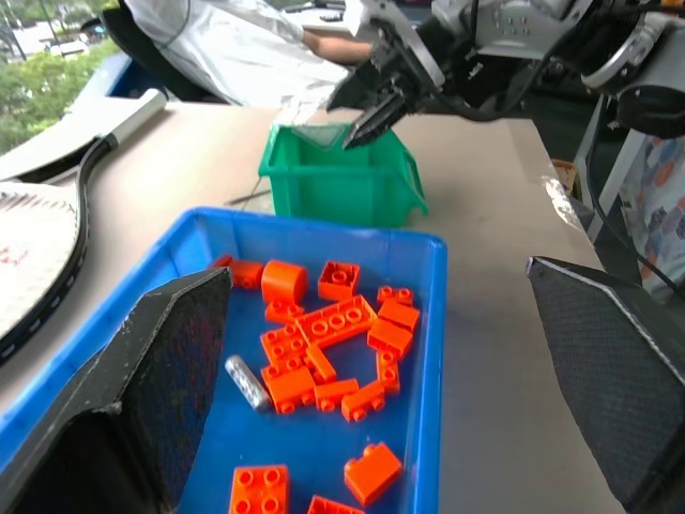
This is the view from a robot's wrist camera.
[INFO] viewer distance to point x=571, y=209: 46.9 cm.
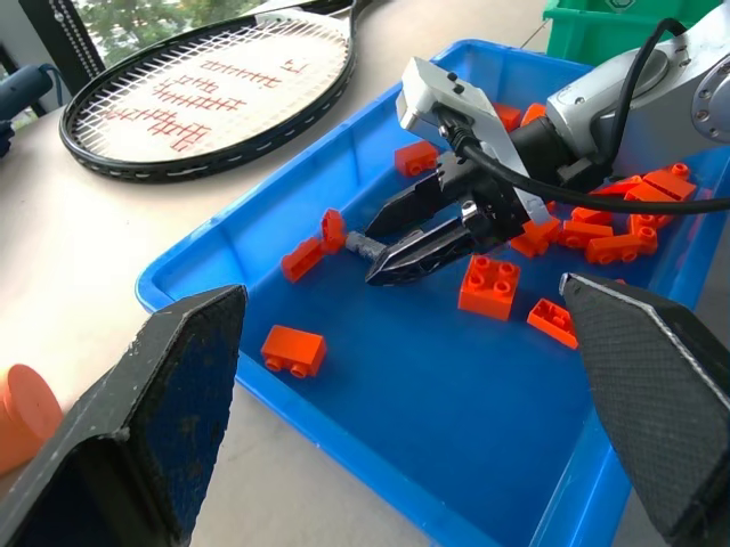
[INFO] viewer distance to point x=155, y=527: 6.2 cm.
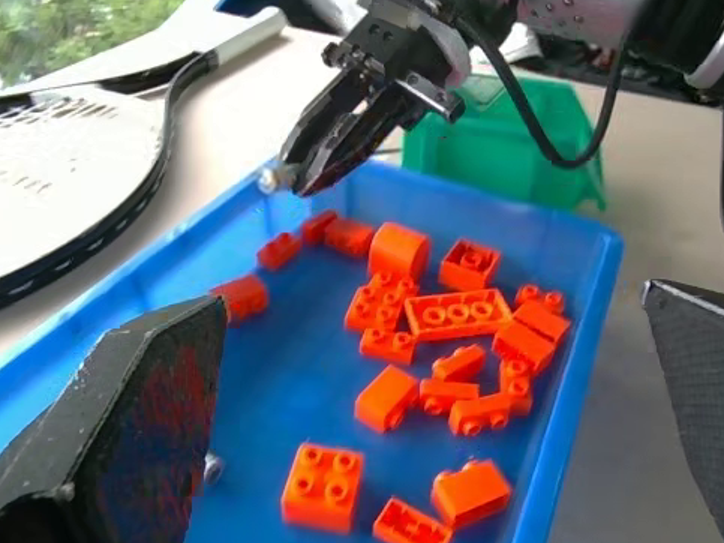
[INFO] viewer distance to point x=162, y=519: 7.2 cm.
